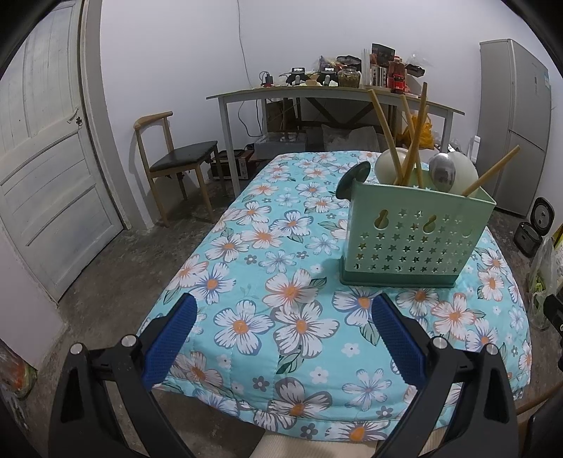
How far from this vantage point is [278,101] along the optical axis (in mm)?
1478

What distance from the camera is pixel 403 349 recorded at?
0.070 meters

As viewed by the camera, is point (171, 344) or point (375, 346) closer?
point (171, 344)

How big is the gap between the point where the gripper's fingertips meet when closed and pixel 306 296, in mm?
131

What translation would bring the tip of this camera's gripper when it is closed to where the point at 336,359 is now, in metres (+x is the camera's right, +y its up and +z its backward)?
(0.055, -0.086, -0.056)

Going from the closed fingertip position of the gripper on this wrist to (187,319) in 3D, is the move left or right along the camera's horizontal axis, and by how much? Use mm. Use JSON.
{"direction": "left", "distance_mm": 47}

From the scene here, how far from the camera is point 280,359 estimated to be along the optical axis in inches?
7.58

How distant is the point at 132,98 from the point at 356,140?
4.756 ft

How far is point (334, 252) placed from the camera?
308 millimetres

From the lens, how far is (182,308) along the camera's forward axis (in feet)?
0.307

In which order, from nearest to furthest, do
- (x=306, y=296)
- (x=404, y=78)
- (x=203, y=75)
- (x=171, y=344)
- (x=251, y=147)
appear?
(x=171, y=344) → (x=306, y=296) → (x=404, y=78) → (x=203, y=75) → (x=251, y=147)

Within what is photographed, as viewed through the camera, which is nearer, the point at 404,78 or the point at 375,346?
the point at 375,346

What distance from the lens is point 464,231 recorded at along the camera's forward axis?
0.604ft

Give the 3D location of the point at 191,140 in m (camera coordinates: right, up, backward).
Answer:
(-0.696, 0.749, -1.455)

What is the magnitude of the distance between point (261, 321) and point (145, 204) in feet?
4.395

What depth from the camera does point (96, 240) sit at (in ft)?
3.523

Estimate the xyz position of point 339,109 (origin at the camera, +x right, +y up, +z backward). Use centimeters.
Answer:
(48.5, 108.3, -156.8)

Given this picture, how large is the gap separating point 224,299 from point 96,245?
56.91 inches

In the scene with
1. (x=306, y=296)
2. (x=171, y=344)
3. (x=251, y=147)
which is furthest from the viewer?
(x=251, y=147)

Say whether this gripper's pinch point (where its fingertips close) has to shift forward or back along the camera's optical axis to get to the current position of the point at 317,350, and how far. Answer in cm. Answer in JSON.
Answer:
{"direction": "forward", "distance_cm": 6.5}

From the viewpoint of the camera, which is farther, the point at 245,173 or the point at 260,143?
the point at 245,173

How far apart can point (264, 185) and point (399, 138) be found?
161.3 centimetres

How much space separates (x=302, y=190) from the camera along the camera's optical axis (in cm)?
45.9

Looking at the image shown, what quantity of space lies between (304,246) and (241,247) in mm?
96

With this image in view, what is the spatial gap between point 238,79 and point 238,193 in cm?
143.6

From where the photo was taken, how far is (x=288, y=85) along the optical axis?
46.73 inches

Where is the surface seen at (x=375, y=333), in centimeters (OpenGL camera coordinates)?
(10.2, -10.5, -20.4)
